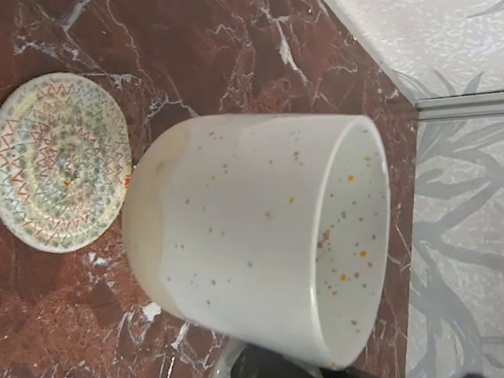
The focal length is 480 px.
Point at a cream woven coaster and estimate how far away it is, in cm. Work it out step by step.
Location: (59, 161)
Edges: (35, 248), (79, 75)
Size in the image = sqrt((79 - 35)^2 + (248 - 75)^2) = 179 px
Physical size: about 10.6 cm
Depth = focal length * physical size / size in the image = 480 * 10.6 / 179 = 28.4 cm
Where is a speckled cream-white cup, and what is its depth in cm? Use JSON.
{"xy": [261, 234], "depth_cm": 16.3}
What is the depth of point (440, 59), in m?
0.787
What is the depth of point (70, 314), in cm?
31.4
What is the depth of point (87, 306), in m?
0.324
